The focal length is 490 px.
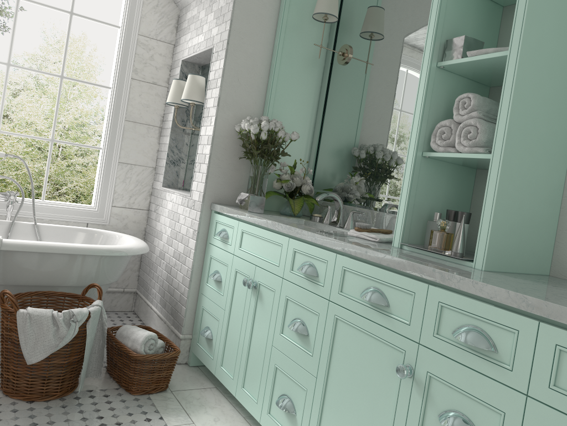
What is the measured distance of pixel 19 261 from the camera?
9.81 ft

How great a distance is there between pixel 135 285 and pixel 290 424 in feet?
8.29

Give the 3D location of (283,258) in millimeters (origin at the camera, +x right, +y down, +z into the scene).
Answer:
(1, 343, 2541)

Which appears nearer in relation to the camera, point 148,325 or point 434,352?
point 434,352

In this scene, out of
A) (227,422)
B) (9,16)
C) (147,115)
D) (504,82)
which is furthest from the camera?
(9,16)

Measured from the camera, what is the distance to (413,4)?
118 inches

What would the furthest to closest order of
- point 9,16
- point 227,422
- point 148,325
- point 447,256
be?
point 9,16, point 148,325, point 227,422, point 447,256

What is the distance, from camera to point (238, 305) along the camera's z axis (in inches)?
114

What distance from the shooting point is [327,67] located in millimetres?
3680

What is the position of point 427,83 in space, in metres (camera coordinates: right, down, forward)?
(0.65, -0.49, 2.24)

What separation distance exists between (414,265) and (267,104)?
205 centimetres

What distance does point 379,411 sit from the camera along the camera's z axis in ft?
6.07

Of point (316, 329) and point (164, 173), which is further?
point (164, 173)

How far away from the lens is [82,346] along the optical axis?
273cm

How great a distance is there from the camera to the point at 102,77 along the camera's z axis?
8.90 metres

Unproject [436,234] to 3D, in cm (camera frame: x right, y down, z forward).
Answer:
(432, 120, 1390)

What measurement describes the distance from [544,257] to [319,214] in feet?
5.55

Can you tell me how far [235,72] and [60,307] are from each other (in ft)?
6.22

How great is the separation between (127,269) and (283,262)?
232 centimetres

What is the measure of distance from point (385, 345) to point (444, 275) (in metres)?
0.39

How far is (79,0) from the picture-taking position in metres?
8.59

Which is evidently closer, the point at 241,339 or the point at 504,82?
the point at 504,82

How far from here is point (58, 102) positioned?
13.1ft
